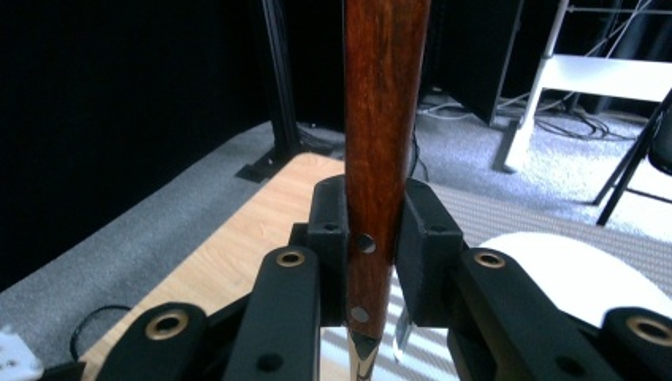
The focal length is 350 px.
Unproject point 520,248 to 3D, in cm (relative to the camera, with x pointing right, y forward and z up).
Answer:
(21.8, 40.3, -6.8)

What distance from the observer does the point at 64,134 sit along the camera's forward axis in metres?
0.958

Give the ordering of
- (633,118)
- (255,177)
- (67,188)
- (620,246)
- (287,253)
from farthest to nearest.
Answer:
(633,118)
(255,177)
(67,188)
(620,246)
(287,253)

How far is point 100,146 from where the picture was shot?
3.446ft

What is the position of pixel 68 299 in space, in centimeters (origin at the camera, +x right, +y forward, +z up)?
(-88.1, 112.9, -36.0)

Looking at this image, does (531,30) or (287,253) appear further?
(531,30)

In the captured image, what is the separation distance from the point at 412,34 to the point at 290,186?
1.589 ft

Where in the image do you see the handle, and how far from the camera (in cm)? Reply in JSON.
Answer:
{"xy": [384, 119], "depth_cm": 7.4}

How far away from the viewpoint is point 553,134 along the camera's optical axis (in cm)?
173.1

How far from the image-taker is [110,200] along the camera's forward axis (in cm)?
112.9

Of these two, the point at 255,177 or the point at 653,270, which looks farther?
the point at 255,177

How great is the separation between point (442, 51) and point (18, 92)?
1.810 metres

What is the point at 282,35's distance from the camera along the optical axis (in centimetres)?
131.1

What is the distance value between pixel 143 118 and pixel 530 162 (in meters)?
1.582

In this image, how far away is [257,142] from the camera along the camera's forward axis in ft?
6.051

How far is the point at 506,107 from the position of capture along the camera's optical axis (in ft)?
6.366

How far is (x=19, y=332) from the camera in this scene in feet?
3.445

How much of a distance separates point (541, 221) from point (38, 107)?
45.61 inches
